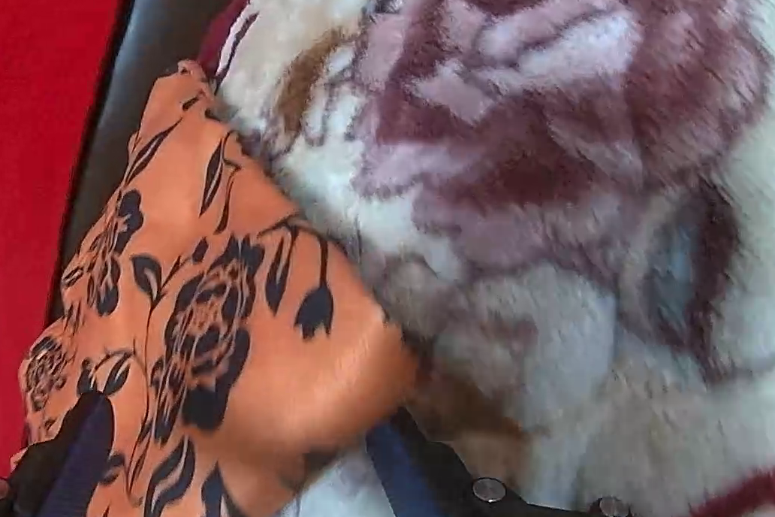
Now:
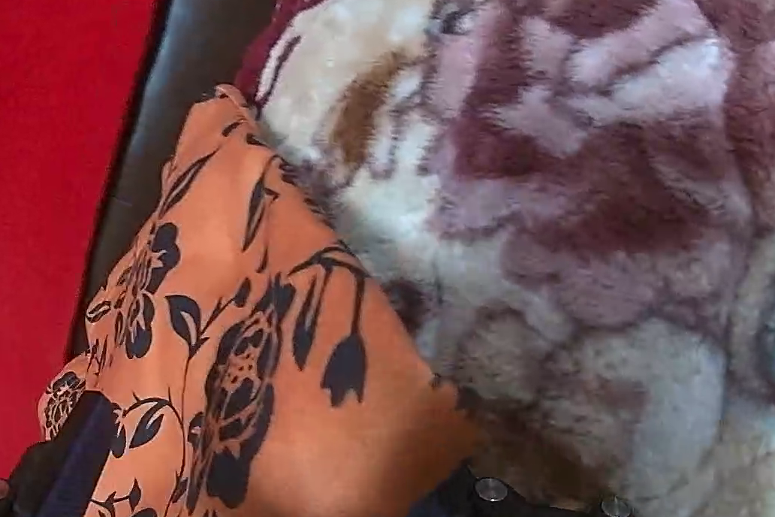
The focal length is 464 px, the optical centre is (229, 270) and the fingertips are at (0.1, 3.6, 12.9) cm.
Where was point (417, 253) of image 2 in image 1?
[342, 210]
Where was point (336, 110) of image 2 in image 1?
[280, 84]
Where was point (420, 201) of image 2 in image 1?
[346, 163]
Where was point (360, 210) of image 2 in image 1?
[297, 174]
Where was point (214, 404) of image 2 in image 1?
[178, 348]
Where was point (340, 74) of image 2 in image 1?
[288, 49]
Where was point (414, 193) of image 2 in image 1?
[342, 157]
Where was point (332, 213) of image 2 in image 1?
[276, 177]
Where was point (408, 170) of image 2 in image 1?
[337, 137]
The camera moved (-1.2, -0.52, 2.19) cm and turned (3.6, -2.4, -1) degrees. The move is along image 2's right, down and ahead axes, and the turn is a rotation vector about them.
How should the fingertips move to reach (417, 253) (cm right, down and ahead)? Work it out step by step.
Same point in image 1: (342, 210)
Lens distortion: too large to triangulate
Depth by eye ≈ 13.7 cm
Right of the camera ≈ 5.9 cm
Down from the camera ≈ -0.5 cm
From the fingertips = (right, down, depth) − fingertips = (5.9, -0.5, 13.7) − (0.1, 3.6, 12.9) = (5.8, -4.1, 0.8) cm
Would the fingertips close on that exact spot? no
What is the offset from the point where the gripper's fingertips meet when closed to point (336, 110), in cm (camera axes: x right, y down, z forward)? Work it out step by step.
Same point in image 1: (280, 84)
Lens distortion: small
Corrected for the turn = (280, 84) rotated by (-3.6, 2.4, 1) degrees = (301, 117)
Parallax in x = 301 − 336 = -35 px
Pixels from centre = 301 − 229 = 72 px
Depth = (focal length × move right − pixels from centre × move ahead) ÷ parallax = (464 × (-1.2) − 72 × 2.19) ÷ (-35) = (-556.8 − 157.68) ÷ (-35) = -714.48 ÷ (-35) = 20.4 cm
Right of the camera ≈ 5.0 cm
Down from the camera ≈ -7.4 cm
From the fingertips = (right, down, depth) − fingertips = (5.0, -7.4, 20.4) − (0.1, 3.6, 12.9) = (4.9, -11.0, 7.5) cm
Would the fingertips close on that exact spot? no
